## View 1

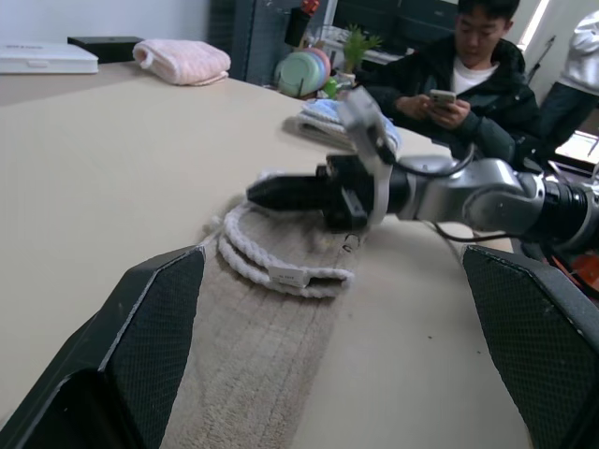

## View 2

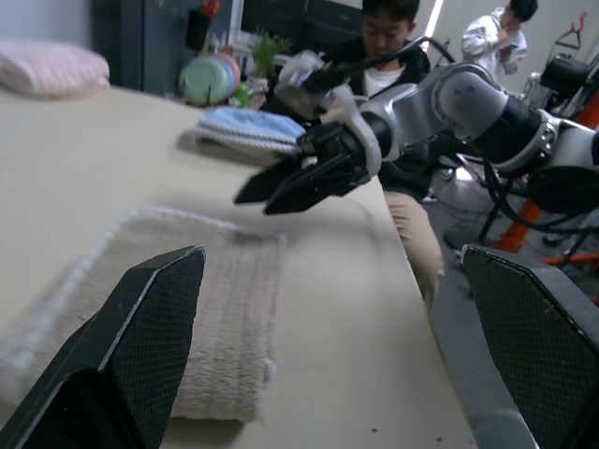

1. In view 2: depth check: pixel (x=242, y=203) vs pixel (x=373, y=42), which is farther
pixel (x=373, y=42)
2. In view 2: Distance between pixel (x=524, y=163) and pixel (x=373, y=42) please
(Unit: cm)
96.0
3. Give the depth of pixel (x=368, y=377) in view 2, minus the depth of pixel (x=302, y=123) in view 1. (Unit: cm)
-37.2
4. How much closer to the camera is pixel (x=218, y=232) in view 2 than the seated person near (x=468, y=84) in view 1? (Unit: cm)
92.1
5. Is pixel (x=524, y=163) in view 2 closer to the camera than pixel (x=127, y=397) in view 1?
no
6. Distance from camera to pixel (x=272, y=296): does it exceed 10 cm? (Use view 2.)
yes
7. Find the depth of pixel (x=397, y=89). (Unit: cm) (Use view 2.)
35.6
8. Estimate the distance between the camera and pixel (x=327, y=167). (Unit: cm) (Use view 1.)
31.8
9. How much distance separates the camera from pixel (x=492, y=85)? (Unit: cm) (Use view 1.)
120.3
